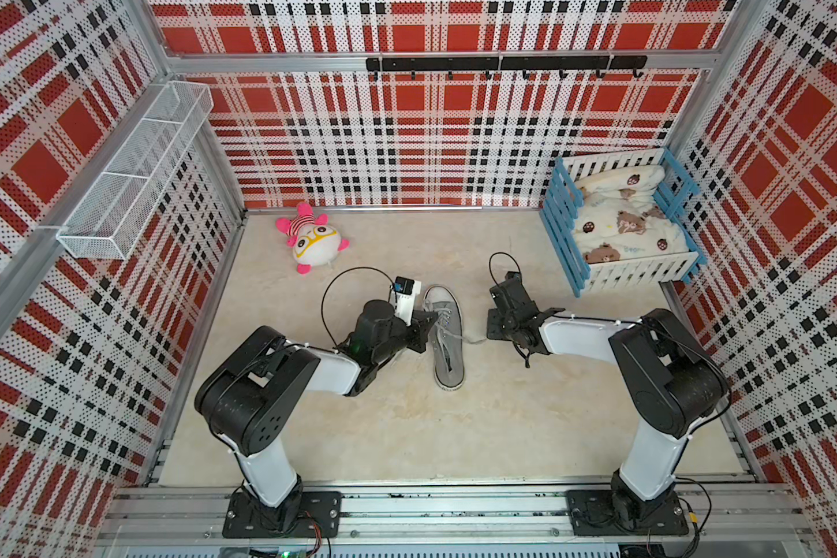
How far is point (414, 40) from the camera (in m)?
0.90
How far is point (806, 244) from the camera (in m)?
0.74
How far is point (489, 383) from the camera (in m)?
0.91
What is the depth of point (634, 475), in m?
0.63
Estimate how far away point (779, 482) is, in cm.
79.2
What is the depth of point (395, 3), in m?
0.84
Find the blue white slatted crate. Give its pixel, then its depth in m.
(614, 220), 1.058 m
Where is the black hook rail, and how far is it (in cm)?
(600, 64), 90.2 cm
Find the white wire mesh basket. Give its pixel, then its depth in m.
(107, 225), 0.694 m
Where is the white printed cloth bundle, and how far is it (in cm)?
(616, 217), 106.4 cm
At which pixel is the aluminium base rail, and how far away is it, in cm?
(387, 538), 73.7 cm
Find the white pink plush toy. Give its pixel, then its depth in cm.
(314, 241), 106.5 cm
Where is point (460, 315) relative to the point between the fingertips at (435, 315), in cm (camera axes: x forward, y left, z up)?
6.6, -6.0, -0.9
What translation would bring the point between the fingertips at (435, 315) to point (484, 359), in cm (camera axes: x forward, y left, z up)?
2.7, -11.0, -10.3
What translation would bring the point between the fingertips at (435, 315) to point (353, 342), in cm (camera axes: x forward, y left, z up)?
-16.9, 15.1, -2.2
